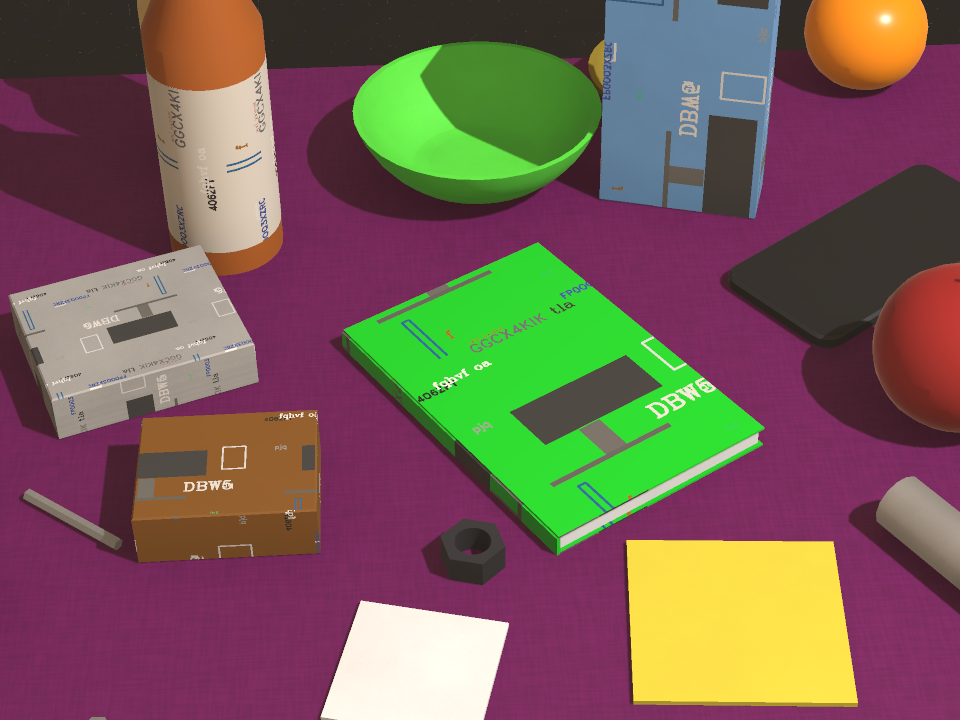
the book @ x=551, y=395 depth	96 centimetres
Distance (point x=592, y=23, the box @ x=228, y=486)	61 centimetres
the box @ x=228, y=486 z distance from camera	89 centimetres
range to point x=147, y=138	115 centimetres
straight-line distance the phone @ x=855, y=257 to point x=147, y=138	41 centimetres
lens-to-phone @ x=855, y=257 distance	104 centimetres
viewer distance to point x=436, y=106	115 centimetres
